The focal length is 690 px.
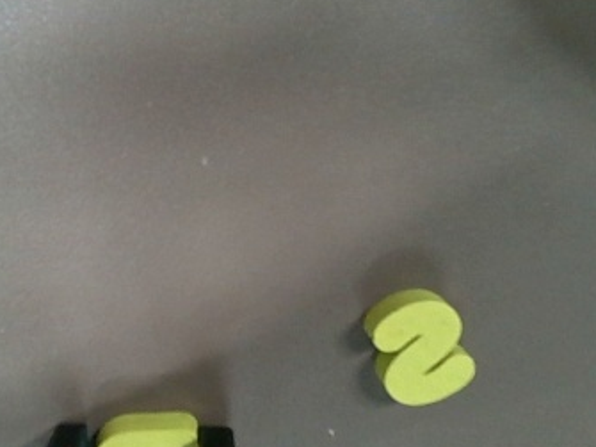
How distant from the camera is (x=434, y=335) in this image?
15.4 centimetres

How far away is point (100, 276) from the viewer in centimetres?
14.3

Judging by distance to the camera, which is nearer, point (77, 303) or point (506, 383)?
point (77, 303)

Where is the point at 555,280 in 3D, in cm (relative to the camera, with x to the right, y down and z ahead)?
(5.7, 1.3, 16.5)

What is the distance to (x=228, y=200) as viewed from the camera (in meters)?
0.14

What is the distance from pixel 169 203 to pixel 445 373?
7.1 cm

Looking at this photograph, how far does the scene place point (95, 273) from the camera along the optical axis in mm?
142

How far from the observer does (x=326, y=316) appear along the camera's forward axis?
0.16 m

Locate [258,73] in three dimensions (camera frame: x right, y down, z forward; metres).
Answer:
(-0.008, -0.030, 0.139)

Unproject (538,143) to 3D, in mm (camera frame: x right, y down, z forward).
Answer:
(50, -17, 154)

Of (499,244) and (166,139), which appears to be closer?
(166,139)

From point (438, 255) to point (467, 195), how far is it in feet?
0.05

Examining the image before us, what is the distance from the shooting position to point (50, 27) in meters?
0.13

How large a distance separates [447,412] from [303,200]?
63 mm

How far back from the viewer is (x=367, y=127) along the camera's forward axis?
146 mm

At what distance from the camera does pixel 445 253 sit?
0.16 meters

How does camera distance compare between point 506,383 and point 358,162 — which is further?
point 506,383

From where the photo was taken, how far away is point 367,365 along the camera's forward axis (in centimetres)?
16.1

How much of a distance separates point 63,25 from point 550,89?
10.0 cm

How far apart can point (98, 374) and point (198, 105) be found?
2.49 inches

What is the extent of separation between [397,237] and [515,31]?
0.05m
